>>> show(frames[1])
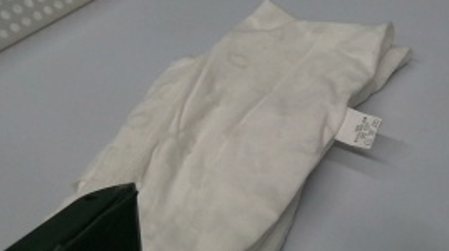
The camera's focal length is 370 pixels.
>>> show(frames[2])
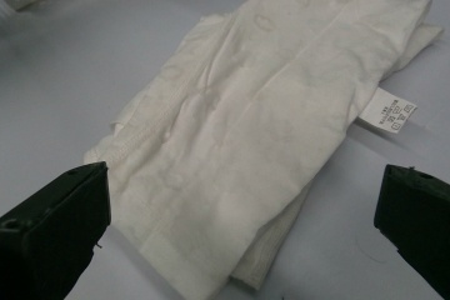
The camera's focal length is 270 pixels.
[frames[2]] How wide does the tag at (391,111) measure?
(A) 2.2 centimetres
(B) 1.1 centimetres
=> A
